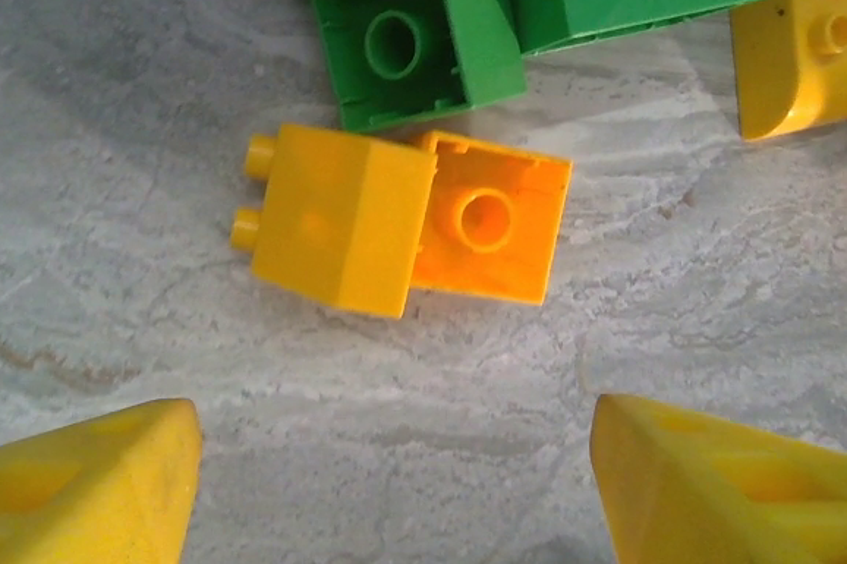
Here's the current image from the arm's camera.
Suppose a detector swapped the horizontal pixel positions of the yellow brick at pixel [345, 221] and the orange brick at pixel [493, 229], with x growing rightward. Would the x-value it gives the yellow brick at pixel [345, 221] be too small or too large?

too large

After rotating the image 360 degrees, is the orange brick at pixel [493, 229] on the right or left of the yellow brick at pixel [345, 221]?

right

